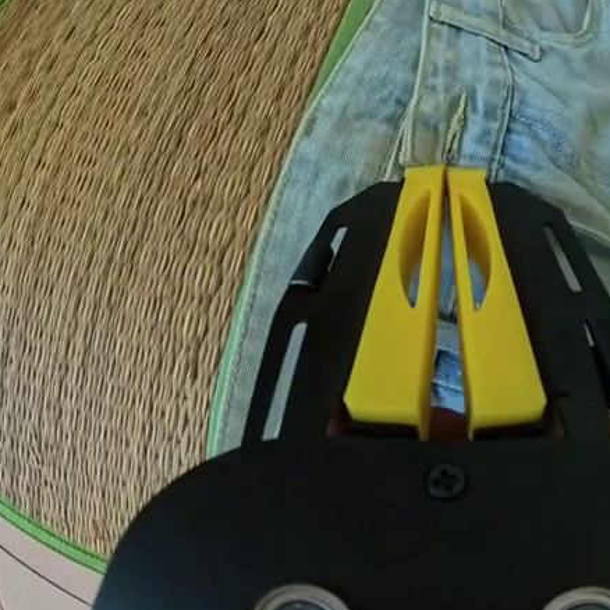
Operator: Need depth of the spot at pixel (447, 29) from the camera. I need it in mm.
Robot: around 191 mm
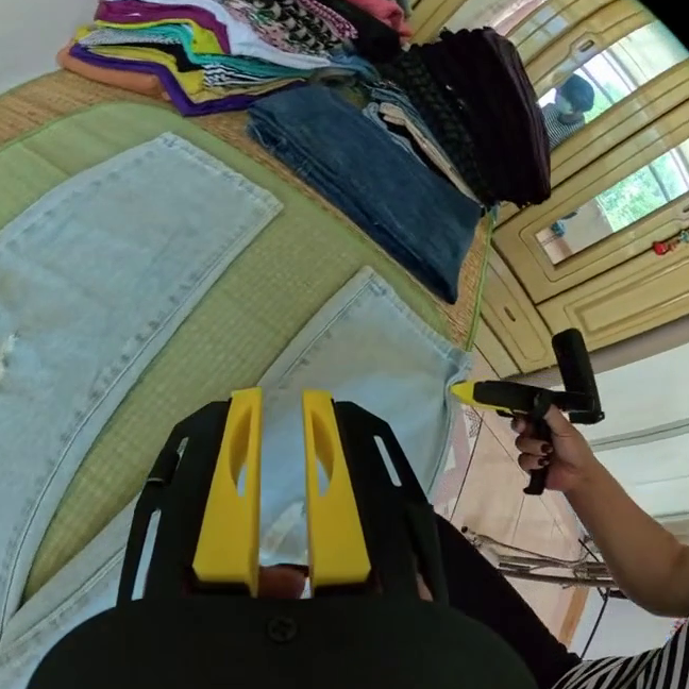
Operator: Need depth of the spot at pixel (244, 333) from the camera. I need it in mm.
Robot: around 273 mm
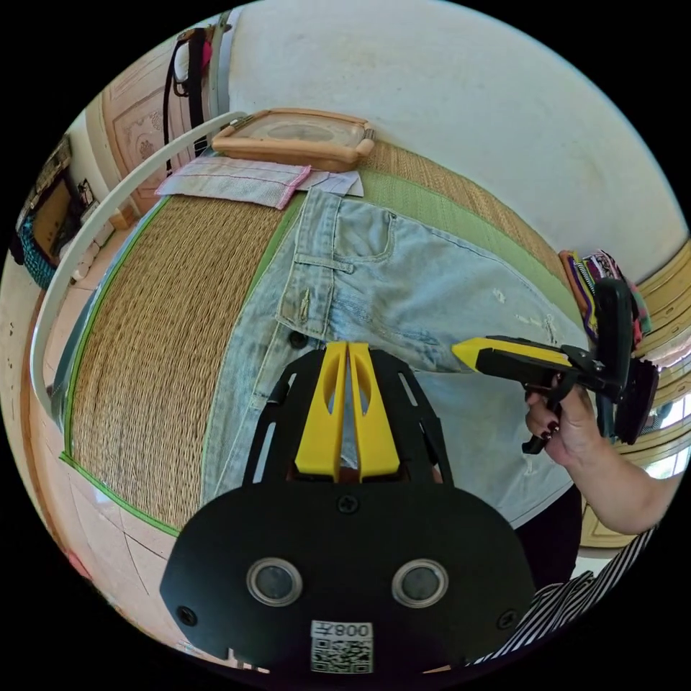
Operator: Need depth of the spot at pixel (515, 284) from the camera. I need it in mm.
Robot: around 385 mm
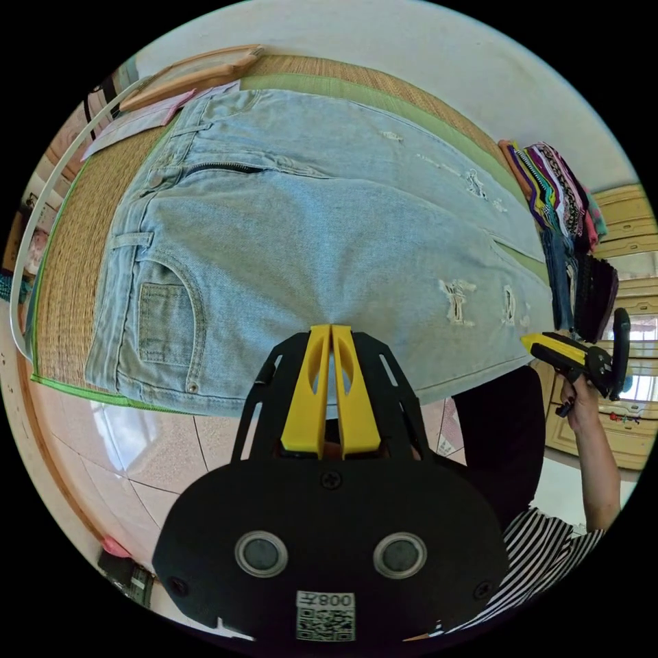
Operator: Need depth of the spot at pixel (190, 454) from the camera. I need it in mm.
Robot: around 629 mm
